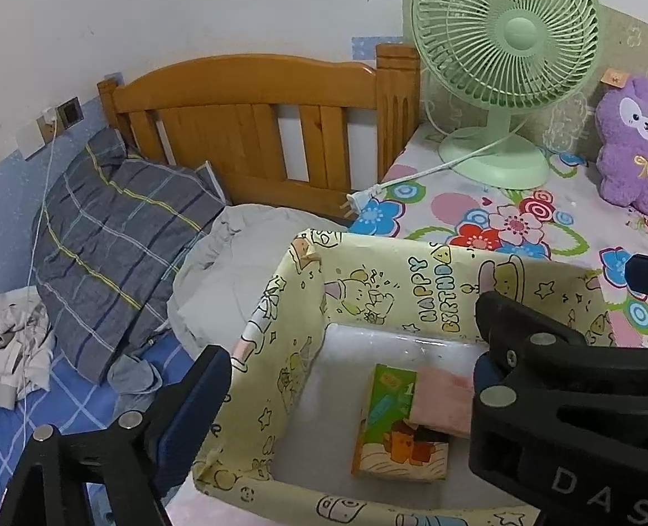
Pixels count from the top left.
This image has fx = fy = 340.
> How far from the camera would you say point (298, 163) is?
Its depth is about 747 millimetres.
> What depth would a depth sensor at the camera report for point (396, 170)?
The camera is 445 millimetres from point (396, 170).
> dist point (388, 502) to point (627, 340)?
255 millimetres or so.
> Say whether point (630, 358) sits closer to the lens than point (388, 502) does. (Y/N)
Y.
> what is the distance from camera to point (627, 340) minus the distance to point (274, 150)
Looks like -515 millimetres.
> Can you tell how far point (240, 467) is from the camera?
Point (240, 467) sits about 138 millimetres away.
